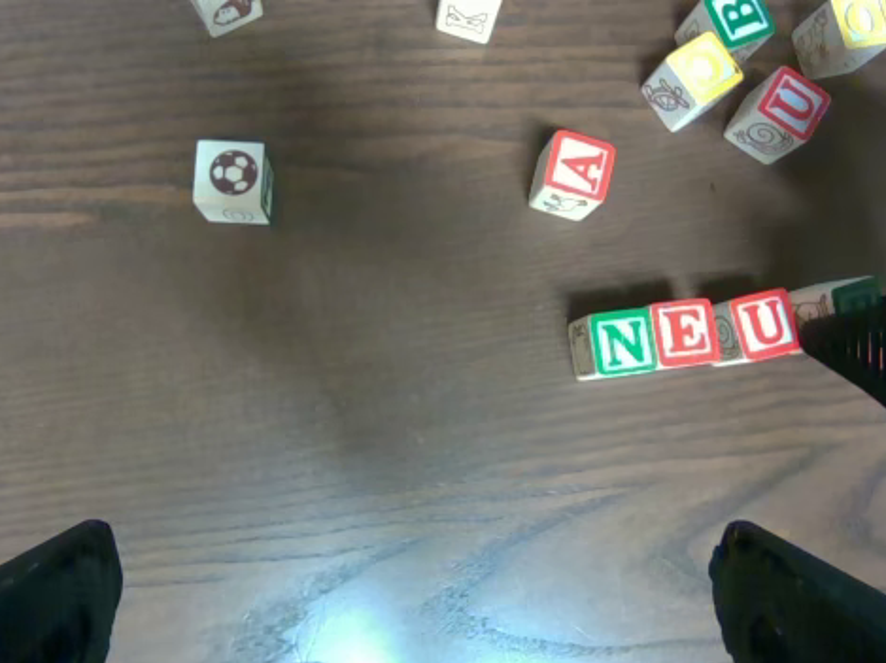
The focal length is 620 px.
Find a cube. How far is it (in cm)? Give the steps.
Position in the image: (698, 74)
Edge pixels: (671, 54), (710, 106)
Size in pixels = √((710 − 671)² + (106 − 54)²) = 65 px
Physical size ≈ 3.2 cm
Distance = focal length × physical size ÷ size in pixels = 620 × 3.2 ÷ 65 = 30.5 cm
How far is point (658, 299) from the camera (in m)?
0.315
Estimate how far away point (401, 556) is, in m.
0.290
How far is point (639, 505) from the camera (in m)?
0.301
